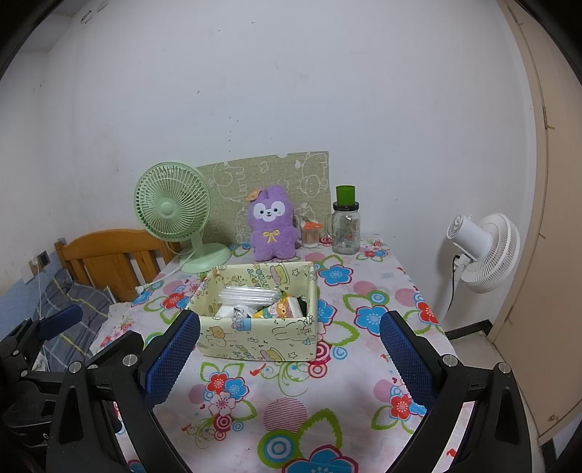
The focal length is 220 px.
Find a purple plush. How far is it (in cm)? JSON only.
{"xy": [273, 234], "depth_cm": 60.5}
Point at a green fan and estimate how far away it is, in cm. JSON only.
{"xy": [172, 194], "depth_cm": 47.0}
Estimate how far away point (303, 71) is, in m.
0.512
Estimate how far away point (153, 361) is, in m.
0.065
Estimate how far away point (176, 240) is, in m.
0.551
